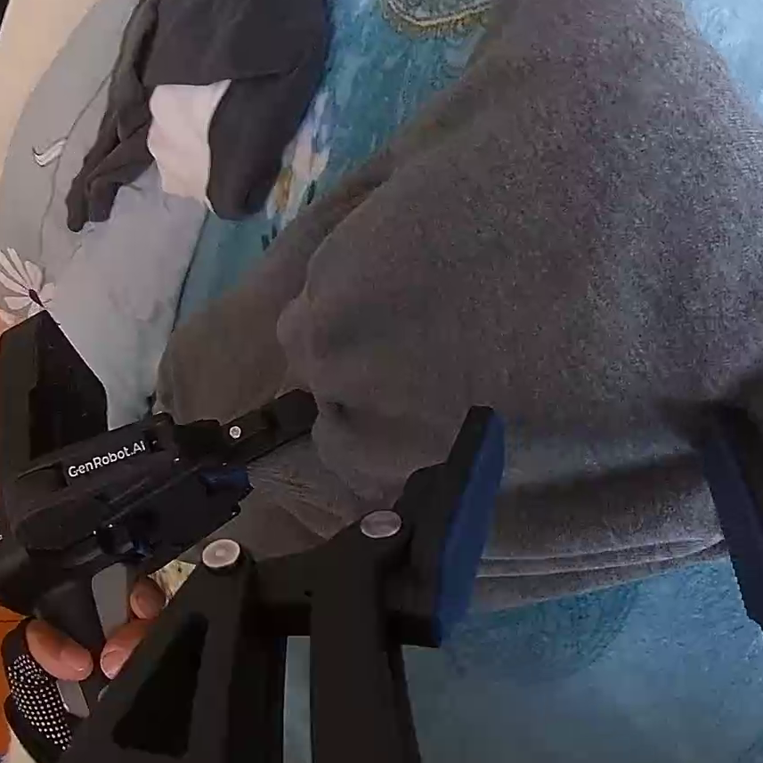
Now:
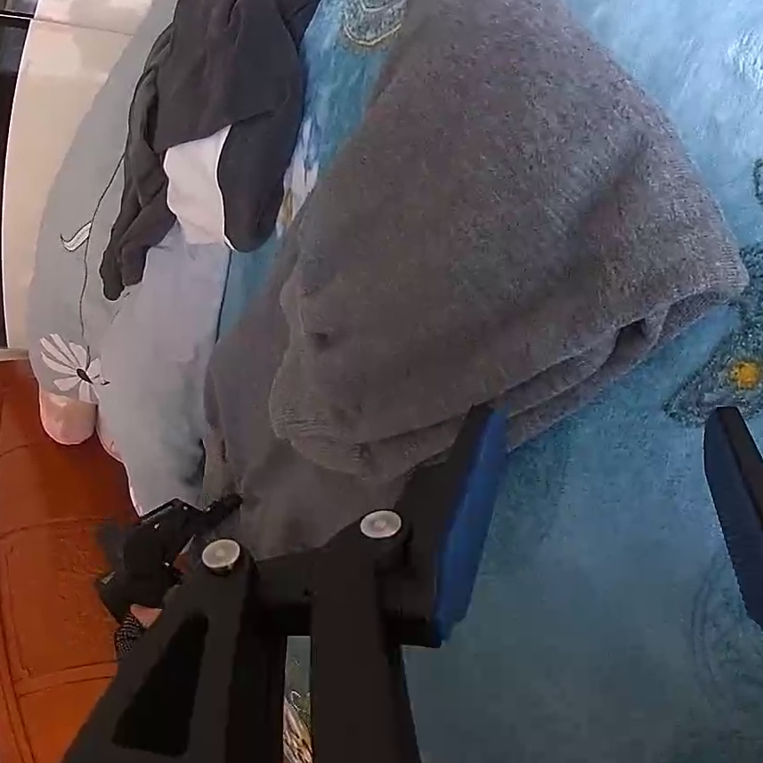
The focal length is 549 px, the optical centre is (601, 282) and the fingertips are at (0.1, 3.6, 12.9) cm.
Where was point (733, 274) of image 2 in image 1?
out of view
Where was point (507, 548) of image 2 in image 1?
[529, 665]
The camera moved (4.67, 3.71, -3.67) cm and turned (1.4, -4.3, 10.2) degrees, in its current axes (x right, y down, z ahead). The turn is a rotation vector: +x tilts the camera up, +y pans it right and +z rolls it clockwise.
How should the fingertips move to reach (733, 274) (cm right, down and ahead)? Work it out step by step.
Same point in image 1: out of view, so can't triangulate
Depth by eye ≈ 12.6 cm
Right of the camera = (x - centre x) × depth / focal length = (733 - 601) × 12.6 / 549 = 3.0 cm
Down from the camera = (y - centre y) × depth / focal length = (274 - 282) × 12.6 / 549 = -0.2 cm
Offset = (right, down, depth) - fingertips = (3.0, -0.2, 12.6) - (0.1, 3.6, 12.9) = (2.9, -3.8, -0.3) cm
If I closed now, would that point be between the fingertips? no
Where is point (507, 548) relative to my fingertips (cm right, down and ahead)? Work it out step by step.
Same point in image 1: (529, 665)
Lens distortion: too large to triangulate
Depth by eye ≈ 19.1 cm
Right of the camera ≈ -3.6 cm
Down from the camera ≈ 10.2 cm
Offset = (right, down, depth) - fingertips = (-3.6, 10.2, 19.1) - (0.1, 3.6, 12.9) = (-3.7, 6.6, 6.2) cm
If I closed now, would that point be between the fingertips? no
